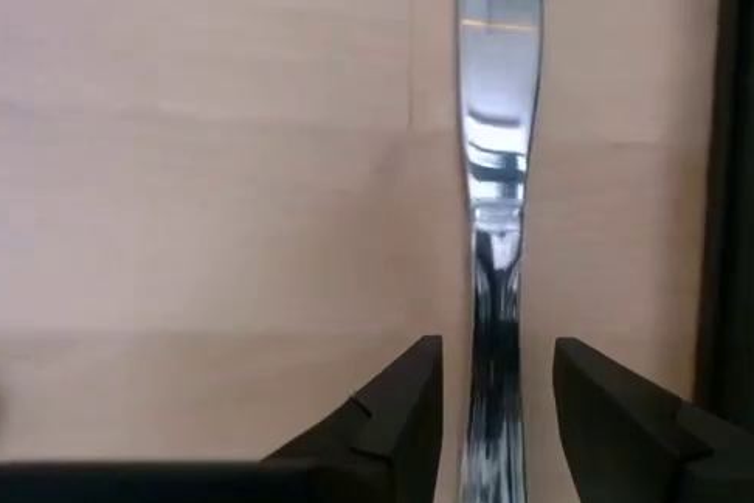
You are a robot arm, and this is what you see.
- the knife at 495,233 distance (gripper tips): 3.1 cm
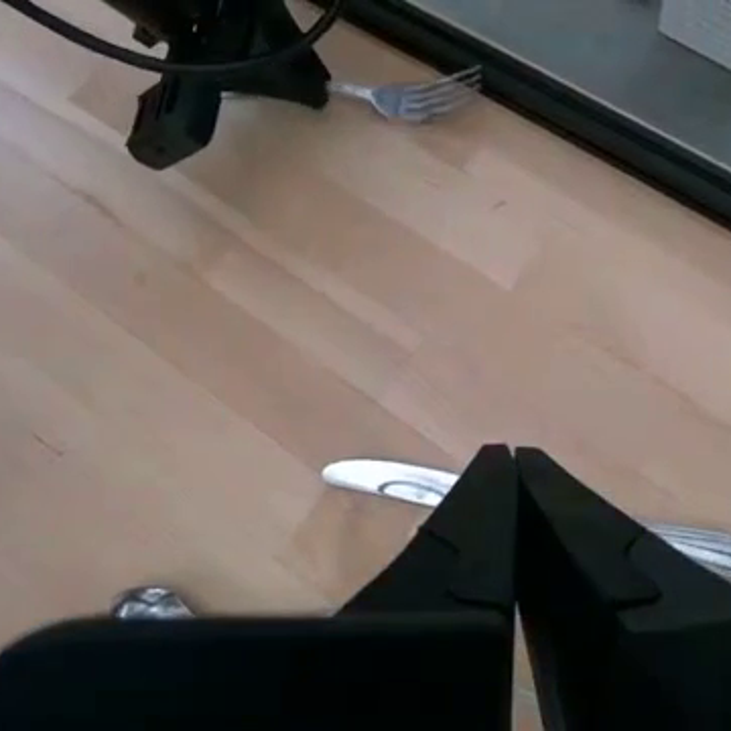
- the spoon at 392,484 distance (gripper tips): 24.1 cm
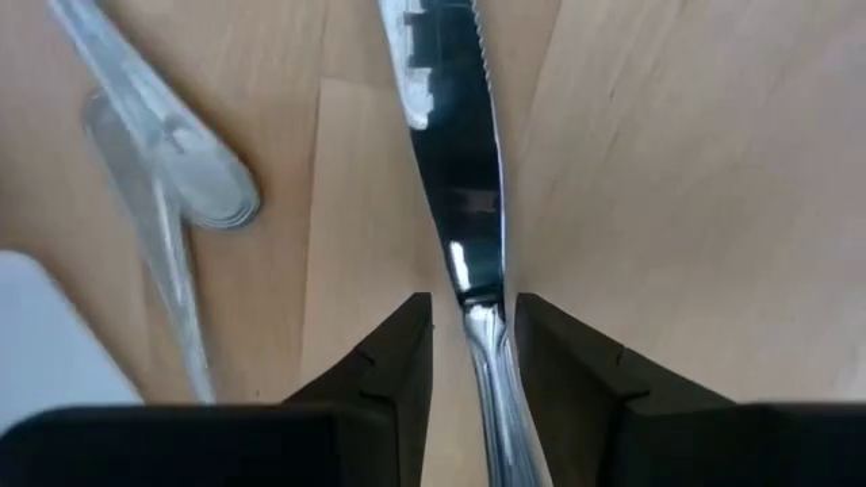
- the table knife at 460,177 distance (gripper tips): 3.4 cm
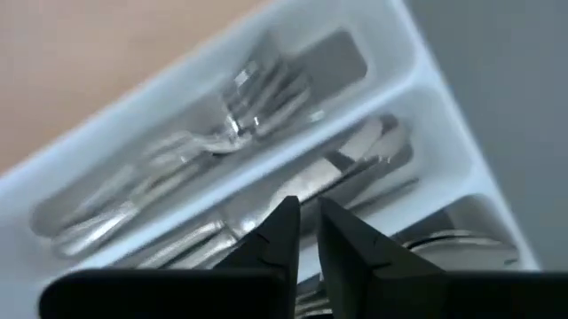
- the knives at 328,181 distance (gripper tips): 6.5 cm
